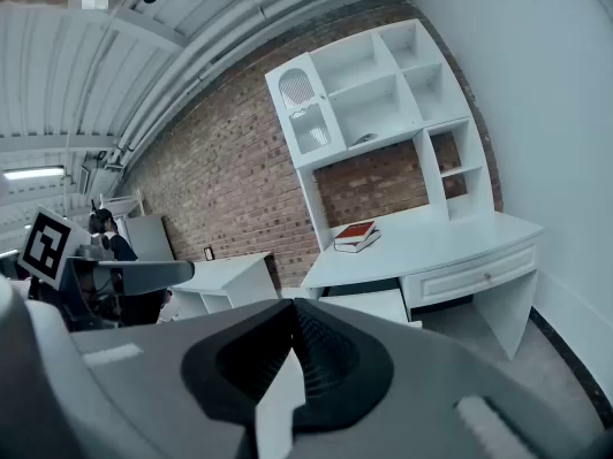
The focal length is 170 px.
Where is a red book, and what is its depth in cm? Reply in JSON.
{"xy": [356, 234], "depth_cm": 86.4}
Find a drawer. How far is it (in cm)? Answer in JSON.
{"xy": [444, 284], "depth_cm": 47.2}
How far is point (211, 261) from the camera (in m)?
1.744
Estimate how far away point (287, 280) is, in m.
1.480
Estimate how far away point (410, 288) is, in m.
0.518
